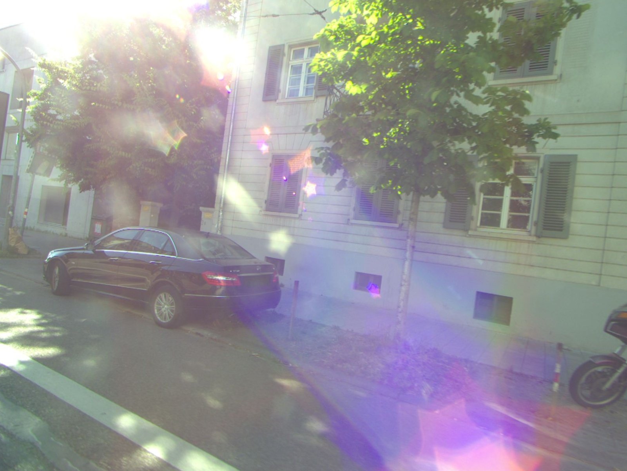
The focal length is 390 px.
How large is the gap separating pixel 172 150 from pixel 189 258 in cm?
885

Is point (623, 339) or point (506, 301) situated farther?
point (506, 301)

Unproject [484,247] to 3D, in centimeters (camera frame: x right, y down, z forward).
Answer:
(384, 25, 856)

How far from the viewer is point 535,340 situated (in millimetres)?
7838

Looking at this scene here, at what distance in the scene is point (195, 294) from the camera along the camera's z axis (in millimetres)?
5680

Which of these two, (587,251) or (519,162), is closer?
(519,162)

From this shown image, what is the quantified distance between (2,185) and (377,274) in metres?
27.3

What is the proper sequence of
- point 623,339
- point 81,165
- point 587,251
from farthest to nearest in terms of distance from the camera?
point 81,165 > point 587,251 > point 623,339

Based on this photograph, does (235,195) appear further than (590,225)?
Yes

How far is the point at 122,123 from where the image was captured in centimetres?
1381

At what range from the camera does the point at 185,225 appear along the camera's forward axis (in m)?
18.1

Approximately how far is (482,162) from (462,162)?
0.39m

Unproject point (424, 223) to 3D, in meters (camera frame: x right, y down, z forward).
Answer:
(2.68, -0.28, 9.29)

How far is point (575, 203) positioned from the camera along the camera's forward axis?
774 cm

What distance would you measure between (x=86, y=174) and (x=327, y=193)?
10.0 meters

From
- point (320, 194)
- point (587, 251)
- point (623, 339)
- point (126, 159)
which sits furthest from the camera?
point (126, 159)

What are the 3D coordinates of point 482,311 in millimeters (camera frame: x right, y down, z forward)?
(3865, 1660, 8668)

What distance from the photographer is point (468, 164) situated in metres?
4.34

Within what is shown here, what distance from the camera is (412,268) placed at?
533cm

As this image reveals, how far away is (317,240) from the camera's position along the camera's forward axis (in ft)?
35.6

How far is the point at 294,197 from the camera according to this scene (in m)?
11.4

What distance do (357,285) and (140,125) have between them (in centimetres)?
839

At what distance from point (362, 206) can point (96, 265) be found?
620cm
